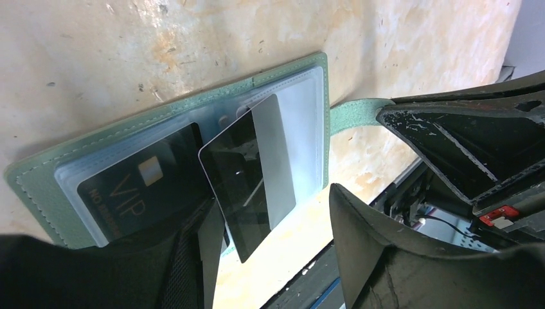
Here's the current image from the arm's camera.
Question: Estimate how far the point at (268,287) lies from the point at (70,118) in the physical scene. In inches, please. Digits only.
Answer: 7.4

Question: Give an estimate of the distance between the point at (310,263) and the point at (83,242). In inches, please. Digits only.
Answer: 7.8

Question: I'd like to know the distance between the point at (397,248) and the point at (81,239). In inches, please. Digits only.
Answer: 4.5

Question: Assess if the point at (310,263) is at a larger distance from the camera than the point at (81,239).
Answer: yes

Question: For this image, determine the depth of the point at (397,248). In inches, please. Digits only.
Answer: 2.6

Question: Could you figure out which of the point at (268,287) and the point at (70,118) is farther away?
Answer: point at (268,287)

Question: Need depth of the point at (83,242) from the camera. In inches, please. Digits only.
Answer: 4.3

